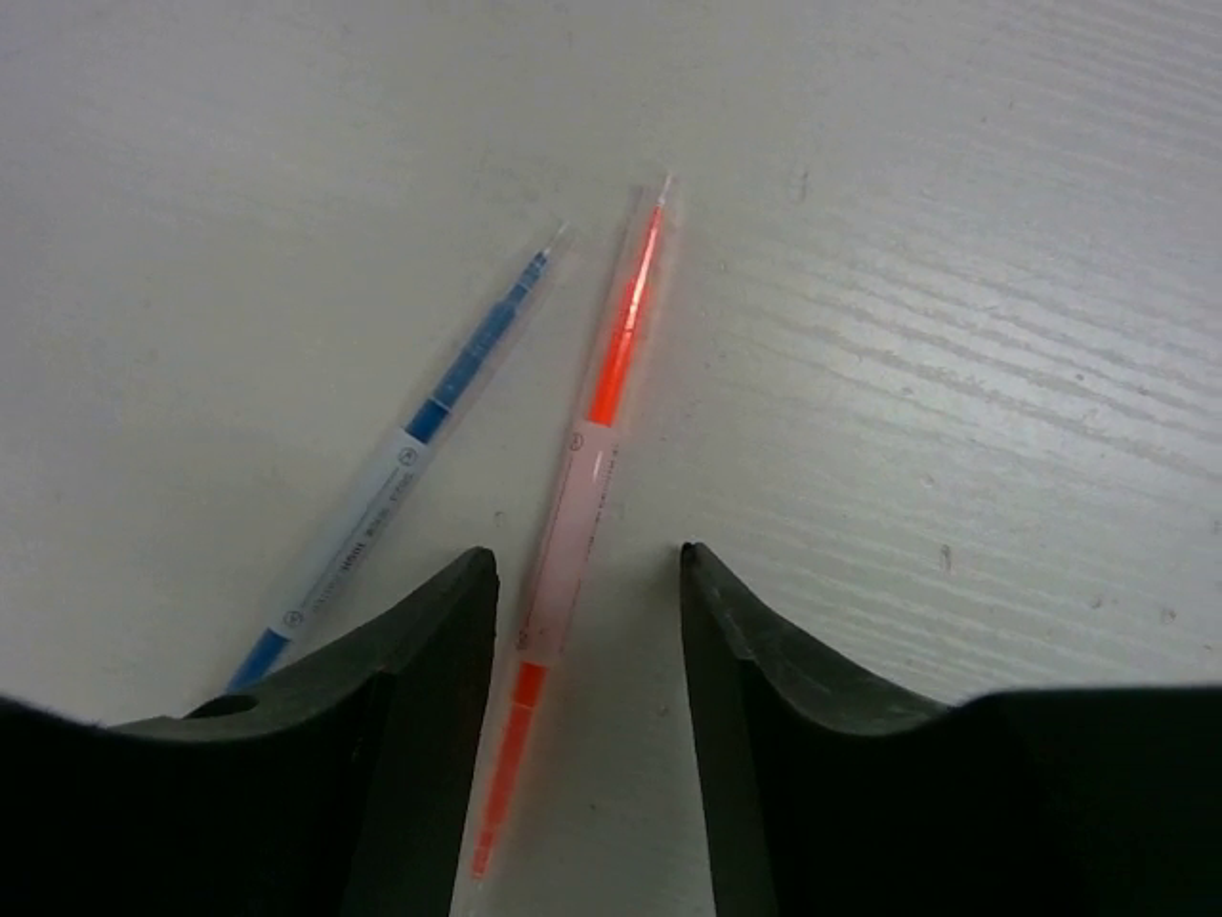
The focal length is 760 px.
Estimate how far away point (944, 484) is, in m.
0.148
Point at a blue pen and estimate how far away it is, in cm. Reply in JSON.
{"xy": [346, 543], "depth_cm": 15.7}
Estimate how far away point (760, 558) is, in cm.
15.0
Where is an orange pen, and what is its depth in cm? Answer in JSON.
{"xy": [592, 447], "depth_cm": 15.3}
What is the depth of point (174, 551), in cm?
16.0
